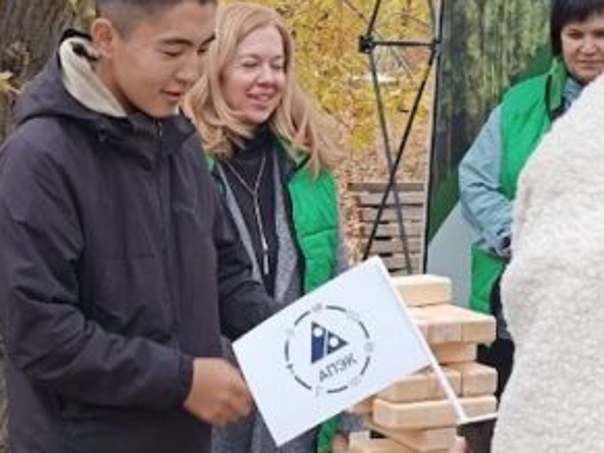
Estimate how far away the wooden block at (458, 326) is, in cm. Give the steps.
Opposite edges: (419, 327), (494, 321)
True size ≈ 14.0 cm
Size in the image = √((494 − 419)² + (327 − 321)²) = 75 px
Focal length ≈ 1470 px
Depth = focal length × true size / size in the image = 1470 × 14.0 / 75 = 274.4 cm
